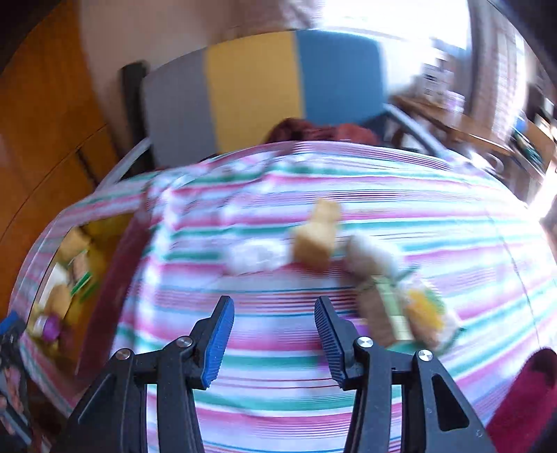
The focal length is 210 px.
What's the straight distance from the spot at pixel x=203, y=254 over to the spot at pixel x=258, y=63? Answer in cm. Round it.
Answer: Best guess: 81cm.
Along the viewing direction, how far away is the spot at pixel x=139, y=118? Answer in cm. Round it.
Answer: Looks like 83cm.
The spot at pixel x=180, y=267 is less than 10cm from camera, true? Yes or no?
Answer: no
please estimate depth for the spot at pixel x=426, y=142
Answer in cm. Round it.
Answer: 49cm or so.
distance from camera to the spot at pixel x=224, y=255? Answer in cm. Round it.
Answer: Somewhere near 29cm.
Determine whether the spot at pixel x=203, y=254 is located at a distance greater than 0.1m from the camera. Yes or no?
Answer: yes
